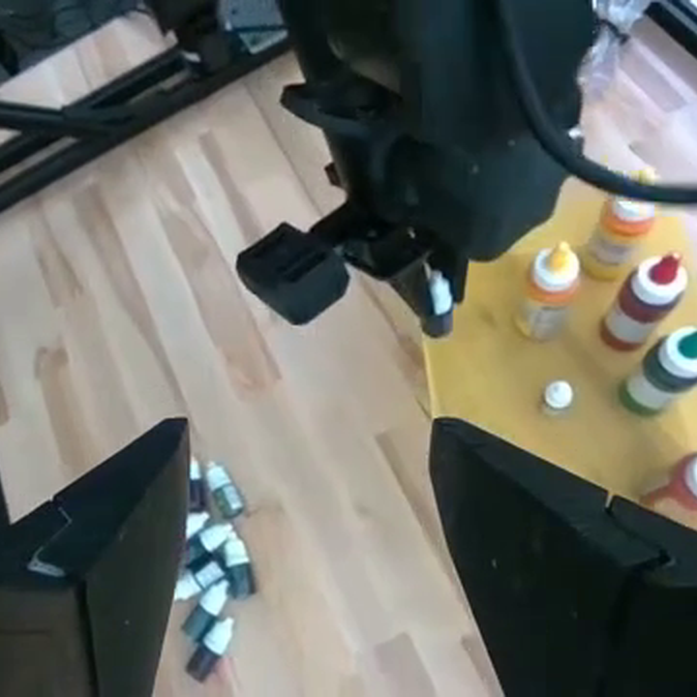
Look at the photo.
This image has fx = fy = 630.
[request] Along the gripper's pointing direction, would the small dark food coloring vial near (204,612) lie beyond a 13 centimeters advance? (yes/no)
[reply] yes
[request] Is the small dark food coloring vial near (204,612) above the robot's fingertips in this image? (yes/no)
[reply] no
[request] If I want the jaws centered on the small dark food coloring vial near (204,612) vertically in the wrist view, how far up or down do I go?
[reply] down: 29.7 centimeters
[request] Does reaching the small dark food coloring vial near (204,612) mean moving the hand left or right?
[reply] left
